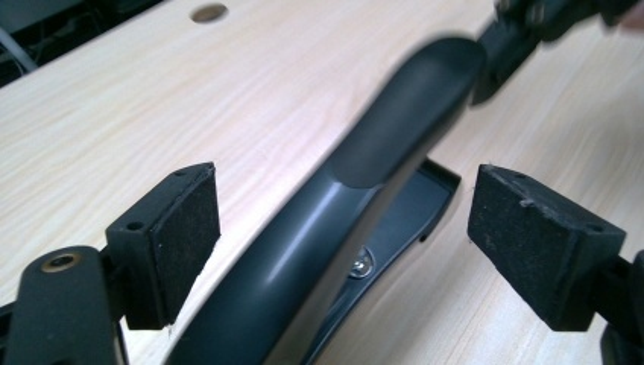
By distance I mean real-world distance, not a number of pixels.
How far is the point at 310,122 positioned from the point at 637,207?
0.252 meters

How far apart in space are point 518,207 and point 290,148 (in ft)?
0.721

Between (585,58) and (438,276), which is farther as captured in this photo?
(585,58)

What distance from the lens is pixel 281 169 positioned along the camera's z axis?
27.4 centimetres

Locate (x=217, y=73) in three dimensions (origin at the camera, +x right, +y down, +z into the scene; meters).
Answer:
(-0.113, -0.118, 0.357)

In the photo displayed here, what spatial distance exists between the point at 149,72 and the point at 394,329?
0.363 meters

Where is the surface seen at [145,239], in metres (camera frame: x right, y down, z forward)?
(-0.037, 0.012, 0.068)

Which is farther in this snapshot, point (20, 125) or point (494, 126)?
point (20, 125)

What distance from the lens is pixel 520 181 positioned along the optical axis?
8.9 centimetres

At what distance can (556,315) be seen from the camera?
7.4 centimetres

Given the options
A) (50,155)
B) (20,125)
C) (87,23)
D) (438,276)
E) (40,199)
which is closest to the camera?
(438,276)

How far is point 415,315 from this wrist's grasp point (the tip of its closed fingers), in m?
0.128

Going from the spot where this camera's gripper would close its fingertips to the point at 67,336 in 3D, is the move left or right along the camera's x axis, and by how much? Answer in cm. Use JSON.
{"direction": "left", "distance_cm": 4.9}

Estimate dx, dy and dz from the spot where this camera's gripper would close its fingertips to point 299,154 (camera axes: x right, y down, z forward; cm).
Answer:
(-2.9, -2.6, 17.0)

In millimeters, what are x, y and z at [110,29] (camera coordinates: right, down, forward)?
(-679, -489, 1047)

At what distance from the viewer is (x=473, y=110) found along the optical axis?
29.3 cm

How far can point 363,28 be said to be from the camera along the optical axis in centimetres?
38.2

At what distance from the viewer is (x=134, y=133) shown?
0.316 m

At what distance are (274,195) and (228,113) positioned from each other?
0.362 feet

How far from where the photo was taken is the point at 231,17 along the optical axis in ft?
1.392

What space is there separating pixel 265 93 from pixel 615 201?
0.301 m

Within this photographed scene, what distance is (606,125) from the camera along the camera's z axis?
27.1cm

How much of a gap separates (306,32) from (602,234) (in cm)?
37.9

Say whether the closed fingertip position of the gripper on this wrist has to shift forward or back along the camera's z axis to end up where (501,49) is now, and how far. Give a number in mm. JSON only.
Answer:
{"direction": "forward", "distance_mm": 44}

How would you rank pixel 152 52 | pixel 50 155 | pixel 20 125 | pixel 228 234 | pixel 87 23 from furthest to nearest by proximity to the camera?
pixel 87 23 > pixel 152 52 > pixel 20 125 > pixel 50 155 > pixel 228 234

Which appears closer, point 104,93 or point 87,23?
point 104,93

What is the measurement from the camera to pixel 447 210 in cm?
23.9
